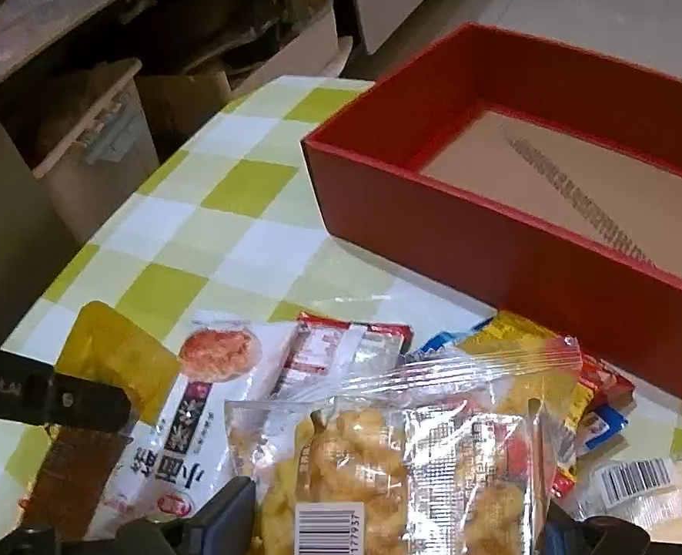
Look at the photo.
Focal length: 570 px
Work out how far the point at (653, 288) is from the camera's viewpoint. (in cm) 21.3 cm
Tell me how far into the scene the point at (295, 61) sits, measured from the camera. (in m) 0.730 m
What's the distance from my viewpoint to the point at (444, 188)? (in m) 0.264 m
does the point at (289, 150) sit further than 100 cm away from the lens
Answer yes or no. no
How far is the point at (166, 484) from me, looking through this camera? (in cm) 24.5 cm
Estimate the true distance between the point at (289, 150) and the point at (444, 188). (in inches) 7.8 in
